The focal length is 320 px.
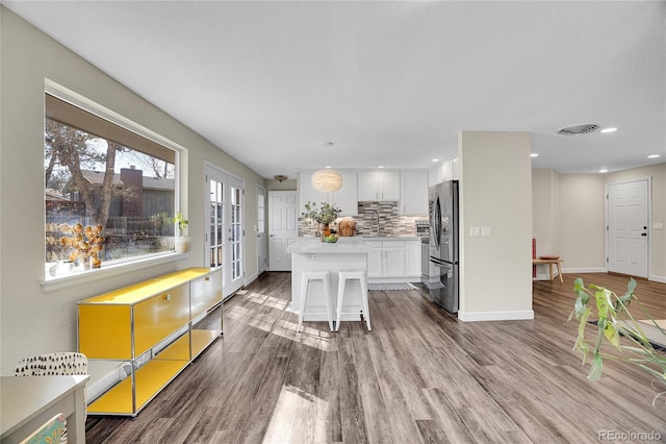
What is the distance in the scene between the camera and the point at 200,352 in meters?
2.97

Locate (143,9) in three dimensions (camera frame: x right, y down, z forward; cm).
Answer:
(-101, -113, 168)

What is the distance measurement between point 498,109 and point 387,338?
2.59m

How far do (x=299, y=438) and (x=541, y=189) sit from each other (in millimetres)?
7069

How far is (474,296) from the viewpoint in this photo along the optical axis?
12.8 ft

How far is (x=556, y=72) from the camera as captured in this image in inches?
94.2

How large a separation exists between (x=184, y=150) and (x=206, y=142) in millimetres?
613

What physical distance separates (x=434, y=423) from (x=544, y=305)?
3.56 meters

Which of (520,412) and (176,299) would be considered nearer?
(520,412)

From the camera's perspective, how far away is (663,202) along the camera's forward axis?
239 inches

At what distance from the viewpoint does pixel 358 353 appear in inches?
117

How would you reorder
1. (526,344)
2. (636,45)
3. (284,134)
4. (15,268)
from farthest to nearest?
(284,134), (526,344), (636,45), (15,268)

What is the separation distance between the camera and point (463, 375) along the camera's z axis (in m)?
2.55

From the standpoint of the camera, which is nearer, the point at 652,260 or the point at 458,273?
the point at 458,273

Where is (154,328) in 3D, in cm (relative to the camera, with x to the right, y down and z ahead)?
(-126, 75, 223)

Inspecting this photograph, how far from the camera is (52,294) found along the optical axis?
1.92 metres

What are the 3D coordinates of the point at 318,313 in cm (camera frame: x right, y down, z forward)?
(-18, 115, 399)

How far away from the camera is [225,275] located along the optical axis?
4.91 metres

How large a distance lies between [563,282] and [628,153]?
2509 mm

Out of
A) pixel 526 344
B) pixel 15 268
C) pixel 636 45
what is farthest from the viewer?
pixel 526 344

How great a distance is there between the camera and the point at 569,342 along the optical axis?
3201mm

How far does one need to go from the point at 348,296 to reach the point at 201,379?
1942mm
